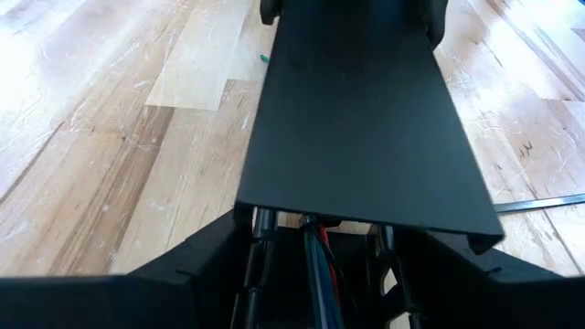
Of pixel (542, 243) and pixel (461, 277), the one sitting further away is pixel (542, 243).
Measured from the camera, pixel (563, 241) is 142 mm away.
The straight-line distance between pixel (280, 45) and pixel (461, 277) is 87 mm.
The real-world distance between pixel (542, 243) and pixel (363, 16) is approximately 135 mm.
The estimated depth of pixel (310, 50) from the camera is 101 mm.
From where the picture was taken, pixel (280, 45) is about 102 mm away.
